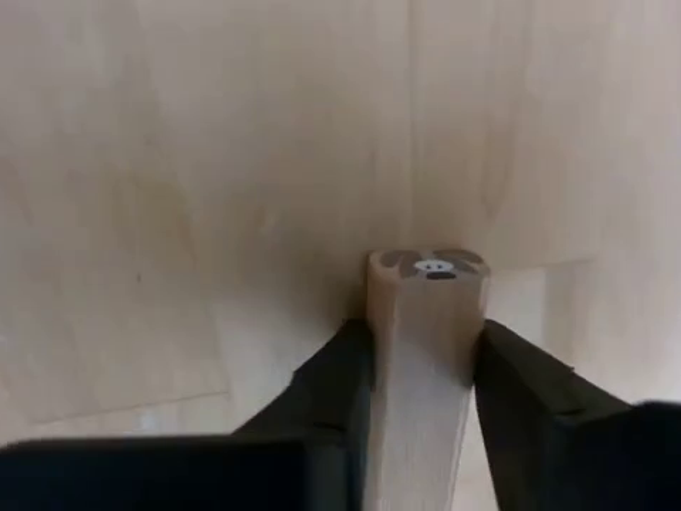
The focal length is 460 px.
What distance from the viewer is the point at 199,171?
0.086 meters

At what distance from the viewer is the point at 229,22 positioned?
7.7 cm

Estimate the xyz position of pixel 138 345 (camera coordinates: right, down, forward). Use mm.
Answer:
(-43, 19, 100)

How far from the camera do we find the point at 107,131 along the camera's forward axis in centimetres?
8.1

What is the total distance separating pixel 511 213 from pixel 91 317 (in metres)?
0.091

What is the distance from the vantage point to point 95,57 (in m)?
0.076

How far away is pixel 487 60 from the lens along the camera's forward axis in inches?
3.35

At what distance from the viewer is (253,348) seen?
10.5 cm

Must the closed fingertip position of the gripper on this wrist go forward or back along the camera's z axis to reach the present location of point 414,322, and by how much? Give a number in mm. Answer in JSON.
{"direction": "back", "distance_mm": 20}

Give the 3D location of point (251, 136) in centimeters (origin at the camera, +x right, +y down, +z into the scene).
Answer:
(-1.6, -2.2, 8.5)

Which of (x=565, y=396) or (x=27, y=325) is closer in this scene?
(x=565, y=396)

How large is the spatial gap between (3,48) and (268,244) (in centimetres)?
5.3

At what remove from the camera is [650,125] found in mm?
96

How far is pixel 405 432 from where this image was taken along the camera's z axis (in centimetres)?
9.7

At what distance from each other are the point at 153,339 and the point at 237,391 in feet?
0.075

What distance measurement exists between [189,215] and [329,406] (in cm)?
4.7

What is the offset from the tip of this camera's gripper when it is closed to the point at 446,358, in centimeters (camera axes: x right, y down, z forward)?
(0.6, 0.2, -1.7)

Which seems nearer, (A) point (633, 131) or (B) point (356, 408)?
(B) point (356, 408)

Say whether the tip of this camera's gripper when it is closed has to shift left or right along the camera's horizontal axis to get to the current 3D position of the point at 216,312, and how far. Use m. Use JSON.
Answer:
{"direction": "left", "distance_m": 0.042}

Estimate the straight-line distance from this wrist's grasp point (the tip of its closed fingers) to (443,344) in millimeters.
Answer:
19

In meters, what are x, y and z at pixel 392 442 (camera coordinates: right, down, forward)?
(0.011, 0.040, 0.098)

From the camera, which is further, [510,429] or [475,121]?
[475,121]

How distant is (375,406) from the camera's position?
96 millimetres

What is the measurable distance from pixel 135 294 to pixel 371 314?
4.8cm

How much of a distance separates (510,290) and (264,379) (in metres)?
0.062
